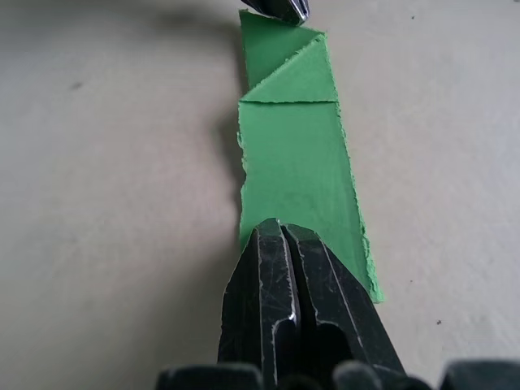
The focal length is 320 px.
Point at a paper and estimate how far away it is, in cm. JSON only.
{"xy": [298, 183], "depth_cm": 11.2}
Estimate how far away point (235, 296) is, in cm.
6.5
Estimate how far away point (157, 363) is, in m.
0.088
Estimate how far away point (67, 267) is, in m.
0.104
